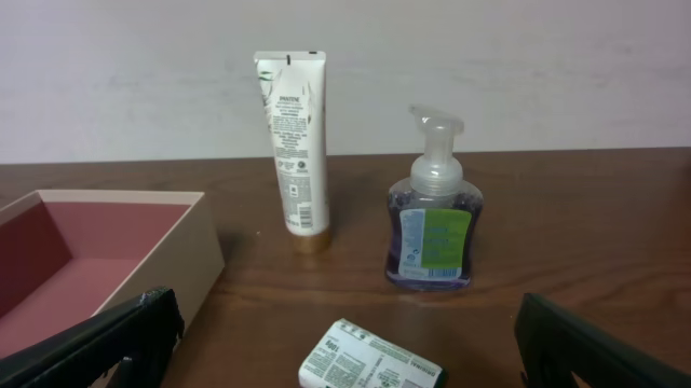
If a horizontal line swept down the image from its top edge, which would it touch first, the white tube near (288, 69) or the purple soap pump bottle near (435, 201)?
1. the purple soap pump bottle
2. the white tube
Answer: 2. the white tube
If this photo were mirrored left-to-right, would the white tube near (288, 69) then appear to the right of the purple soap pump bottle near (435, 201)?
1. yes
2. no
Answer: 1. yes
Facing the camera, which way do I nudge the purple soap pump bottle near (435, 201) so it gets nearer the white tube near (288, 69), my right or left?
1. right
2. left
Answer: 1. right
